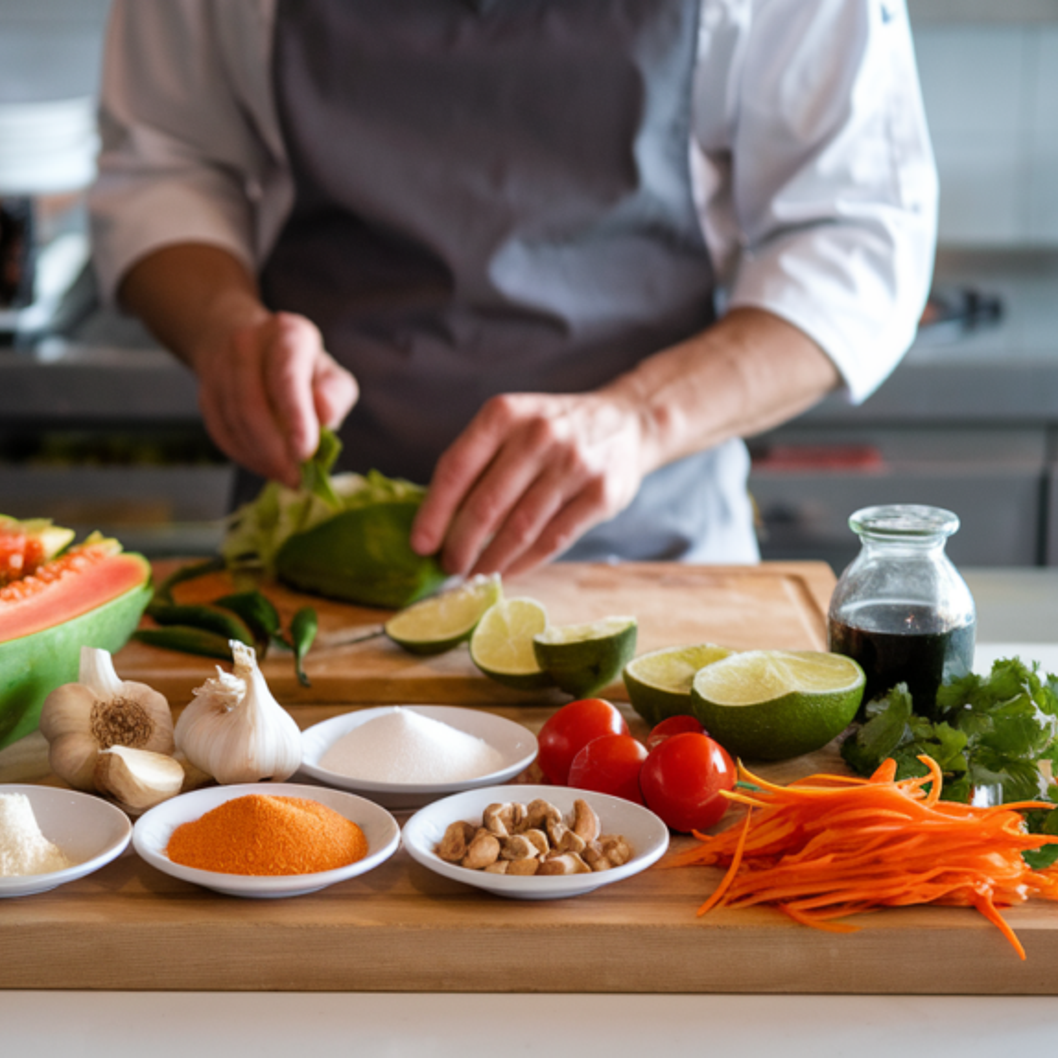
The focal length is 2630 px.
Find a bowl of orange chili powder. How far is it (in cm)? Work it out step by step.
Pixel: (266, 837)
Opposite edges: (131, 841), (397, 837)
Apparent span = √((397 - 131)² + (841 - 837)²) = 266 px
True span ≈ 10.6 cm
Depth = focal length × true span / apparent span = 2630 × 10.6 / 266 = 104.8 cm
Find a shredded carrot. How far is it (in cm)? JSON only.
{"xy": [872, 850], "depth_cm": 104.0}
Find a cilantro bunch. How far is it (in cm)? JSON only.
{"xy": [1031, 764], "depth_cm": 111.7}
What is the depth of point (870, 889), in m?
1.032
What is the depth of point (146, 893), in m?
1.048
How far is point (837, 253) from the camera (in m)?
1.496
